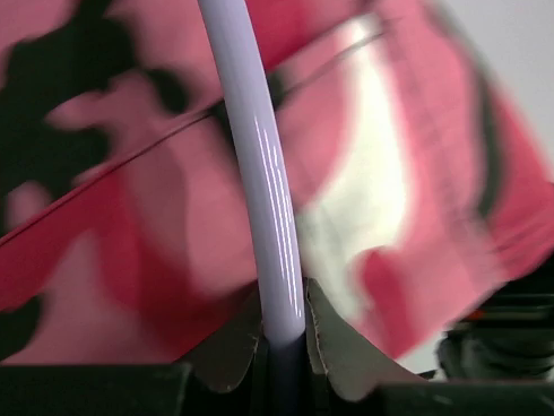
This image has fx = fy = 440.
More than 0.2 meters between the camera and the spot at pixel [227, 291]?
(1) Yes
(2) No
2
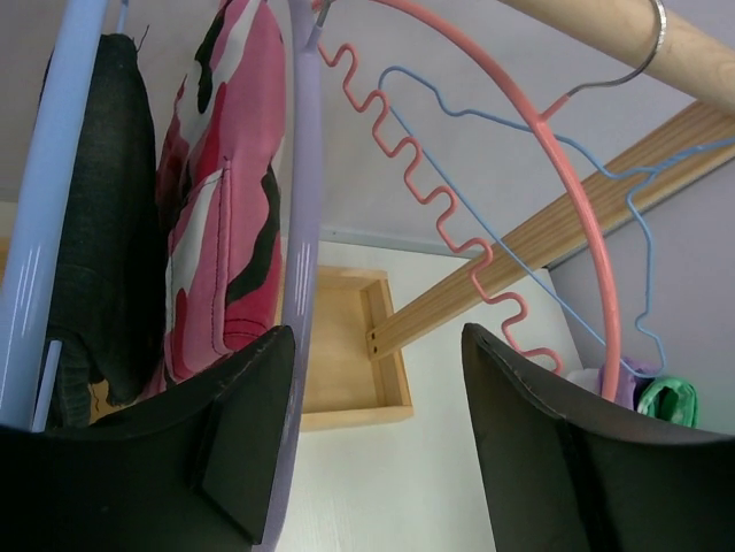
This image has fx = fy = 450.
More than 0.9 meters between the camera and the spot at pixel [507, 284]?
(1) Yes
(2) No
2
